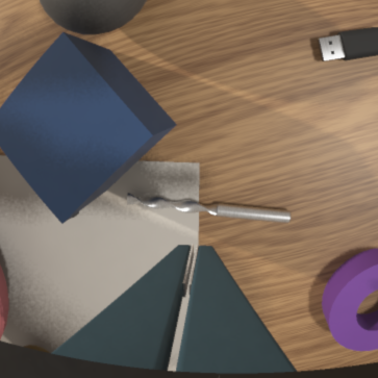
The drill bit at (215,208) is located 54 millimetres from the end effector's fingertips.
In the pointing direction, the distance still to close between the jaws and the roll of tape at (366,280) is 38 millimetres.
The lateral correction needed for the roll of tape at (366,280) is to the right.
